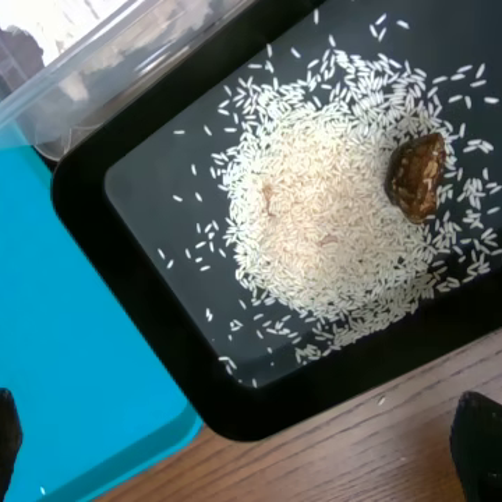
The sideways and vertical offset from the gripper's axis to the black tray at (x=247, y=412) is 0.8 cm to the right and 13.4 cm down.
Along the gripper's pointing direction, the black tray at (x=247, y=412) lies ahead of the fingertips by 13.8 cm.
